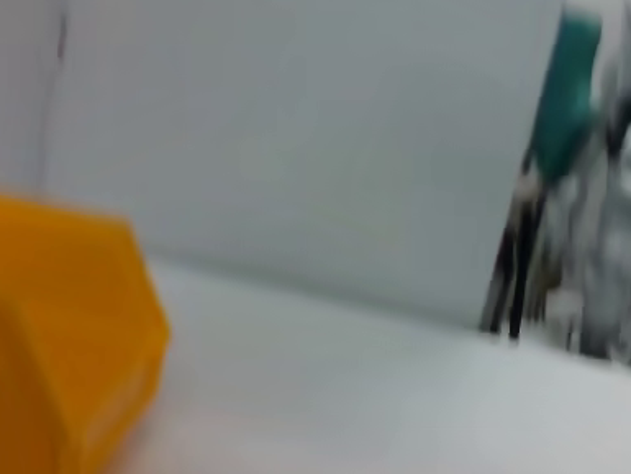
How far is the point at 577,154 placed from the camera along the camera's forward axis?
159.1 centimetres

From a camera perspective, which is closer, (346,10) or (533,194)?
(346,10)

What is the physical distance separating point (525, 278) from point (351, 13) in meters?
1.496

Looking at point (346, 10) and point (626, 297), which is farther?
point (626, 297)

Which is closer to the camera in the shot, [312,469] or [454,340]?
[312,469]

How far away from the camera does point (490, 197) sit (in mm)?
810

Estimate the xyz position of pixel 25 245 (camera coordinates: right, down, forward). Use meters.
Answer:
(-0.159, 0.004, 0.544)

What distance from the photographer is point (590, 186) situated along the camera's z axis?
215.6 centimetres

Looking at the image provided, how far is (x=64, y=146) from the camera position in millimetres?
881

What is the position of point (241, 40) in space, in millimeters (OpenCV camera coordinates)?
(-61, -162, 820)

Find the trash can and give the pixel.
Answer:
(30,312)

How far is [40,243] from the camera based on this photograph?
542 millimetres

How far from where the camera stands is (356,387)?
2.207ft

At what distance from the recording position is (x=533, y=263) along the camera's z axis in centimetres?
234.2

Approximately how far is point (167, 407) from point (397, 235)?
0.301 meters

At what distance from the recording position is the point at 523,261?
7.388ft

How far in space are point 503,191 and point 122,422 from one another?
0.415m

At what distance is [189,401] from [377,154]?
11.74 inches
